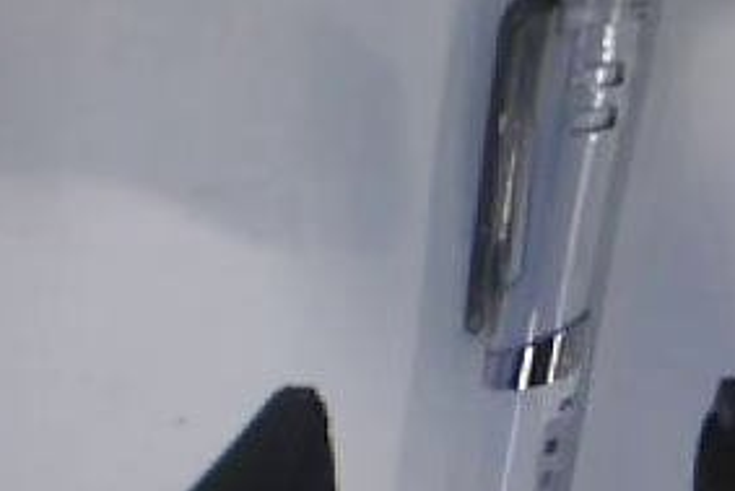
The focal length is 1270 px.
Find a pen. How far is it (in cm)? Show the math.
Pixel: (572, 48)
Opposite edges: (467, 321), (592, 341)
Size in pixels = sqrt((592 - 467)^2 + (341 - 321)^2) = 127 px
True size: about 1.5 cm
Distance = focal length * true size / size in pixels = 1270 * 1.5 / 127 = 15.0 cm
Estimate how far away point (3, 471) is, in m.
0.17
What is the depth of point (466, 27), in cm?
14.6
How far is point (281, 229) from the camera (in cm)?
15.5
